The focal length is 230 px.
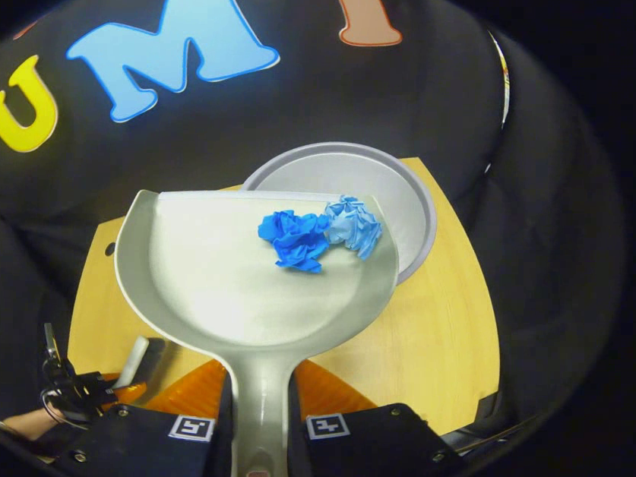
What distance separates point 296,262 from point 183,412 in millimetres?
131

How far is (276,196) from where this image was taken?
196 mm

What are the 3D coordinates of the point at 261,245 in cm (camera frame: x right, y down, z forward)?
(-4.3, 0.6, 17.4)

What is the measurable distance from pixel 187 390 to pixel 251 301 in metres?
0.087

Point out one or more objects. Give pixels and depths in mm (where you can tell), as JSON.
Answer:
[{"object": "broom", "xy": [134, 361]}, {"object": "dark blue paper ball", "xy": [295, 239]}, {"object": "dustpan", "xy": [256, 274], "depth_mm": 162}, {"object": "white garbage bin", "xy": [377, 179]}, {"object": "light blue paper ball", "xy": [354, 225]}]

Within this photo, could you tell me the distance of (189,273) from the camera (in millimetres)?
149

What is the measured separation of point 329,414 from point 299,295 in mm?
103

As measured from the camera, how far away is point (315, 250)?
0.577ft

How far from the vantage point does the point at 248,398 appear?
0.082 meters

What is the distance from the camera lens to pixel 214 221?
0.174 meters

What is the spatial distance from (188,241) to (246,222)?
5.0cm

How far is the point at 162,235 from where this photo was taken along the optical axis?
157 mm

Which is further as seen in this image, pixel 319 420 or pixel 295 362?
pixel 295 362

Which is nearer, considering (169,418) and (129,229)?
(169,418)

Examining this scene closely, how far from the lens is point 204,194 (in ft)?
0.600

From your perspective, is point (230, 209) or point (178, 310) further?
point (230, 209)

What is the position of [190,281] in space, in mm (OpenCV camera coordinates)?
(-91, 35, 146)

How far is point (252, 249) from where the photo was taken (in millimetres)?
171
